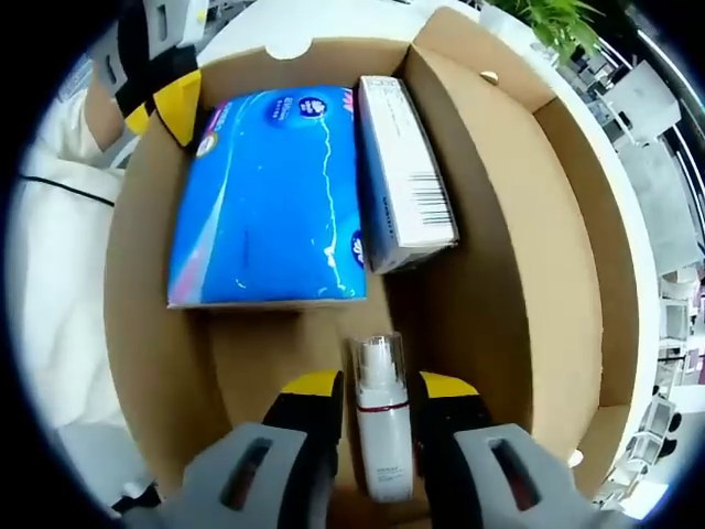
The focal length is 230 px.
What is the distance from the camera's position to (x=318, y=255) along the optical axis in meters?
0.093

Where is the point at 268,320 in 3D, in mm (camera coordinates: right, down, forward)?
(-65, 33, 135)

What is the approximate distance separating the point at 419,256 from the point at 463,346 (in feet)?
0.160

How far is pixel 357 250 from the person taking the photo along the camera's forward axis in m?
0.100

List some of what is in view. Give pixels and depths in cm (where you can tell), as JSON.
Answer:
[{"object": "narrow white carton", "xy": [401, 176], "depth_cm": 9.7}, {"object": "small white bottle", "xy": [380, 424], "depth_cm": 9.3}, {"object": "green plant", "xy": [551, 22]}, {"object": "open cardboard shoe box", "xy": [496, 222], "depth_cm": 7.5}, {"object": "soft blue tissue pack", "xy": [271, 204], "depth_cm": 9.3}]

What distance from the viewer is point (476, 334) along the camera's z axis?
91mm

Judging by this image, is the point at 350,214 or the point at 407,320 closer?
the point at 350,214

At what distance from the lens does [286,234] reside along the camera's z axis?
92 millimetres

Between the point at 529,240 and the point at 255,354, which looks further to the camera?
the point at 255,354

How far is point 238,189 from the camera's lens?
0.091 meters

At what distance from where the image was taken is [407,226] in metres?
0.091

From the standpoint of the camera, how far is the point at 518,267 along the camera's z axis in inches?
2.64

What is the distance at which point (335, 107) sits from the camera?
114 millimetres

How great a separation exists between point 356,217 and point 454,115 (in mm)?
67

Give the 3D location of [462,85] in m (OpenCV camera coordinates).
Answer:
(0.051, -0.104, 0.094)

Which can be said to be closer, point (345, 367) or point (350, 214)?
point (350, 214)

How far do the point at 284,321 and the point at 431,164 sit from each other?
122 mm

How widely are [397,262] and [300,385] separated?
0.075 m
